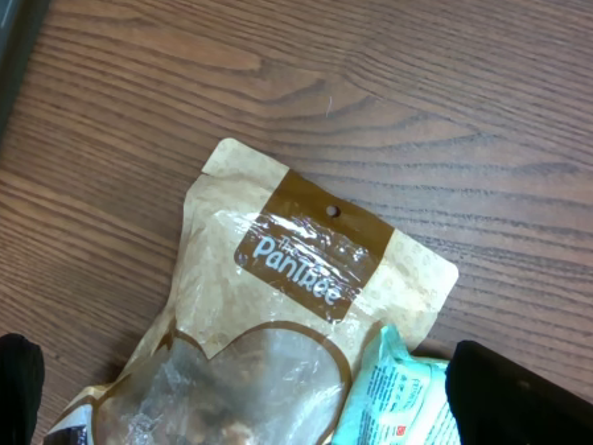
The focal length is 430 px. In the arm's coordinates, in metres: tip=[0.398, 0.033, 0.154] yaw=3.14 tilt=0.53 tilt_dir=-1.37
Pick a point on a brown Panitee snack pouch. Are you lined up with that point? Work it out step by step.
Brown Panitee snack pouch: at (299, 272)
Going straight down, the gripper lands at: (267, 285)
Error right in the picture ≈ 0.017 m
Error up in the picture ≈ 0.007 m
Picture right, in the arm's axes = (cos(yaw), sin(yaw)) = (cos(3.14), sin(3.14)) = (-1.000, 0.002)
Picture up, in the arm's axes = (-sin(yaw), cos(yaw)) = (-0.002, -1.000)
Move = error right * picture right + error up * picture up = 0.017 * (-1.000, 0.002) + 0.007 * (-0.002, -1.000) = (-0.017, -0.007) m
Target = tip + move = (0.398, 0.033) + (-0.017, -0.007) = (0.381, 0.026) m
Length of the move = sqrt((-0.017)^2 + (-0.007)^2) = 0.018 m
Lined up (within 0.02 m)? 0.018 < 0.02, so yes
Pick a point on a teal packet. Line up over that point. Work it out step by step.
Teal packet: at (395, 413)
Going straight down, the gripper lands at: (267, 285)
Error right in the picture ≈ 0.064 m
Error up in the picture ≈ -0.062 m
Picture right, in the arm's axes = (cos(yaw), sin(yaw)) = (cos(3.14), sin(3.14)) = (-1.000, 0.002)
Picture up, in the arm's axes = (-sin(yaw), cos(yaw)) = (-0.002, -1.000)
Move = error right * picture right + error up * picture up = 0.064 * (-1.000, 0.002) + (-0.062) * (-0.002, -1.000) = (-0.064, 0.062) m
Target = tip + move = (0.398, 0.033) + (-0.064, 0.062) = (0.334, 0.095) m
Length of the move = sqrt((-0.064)^2 + 0.062^2) = 0.089 m
Lined up already (within 0.02 m)? 0.089 >= 0.02, so no
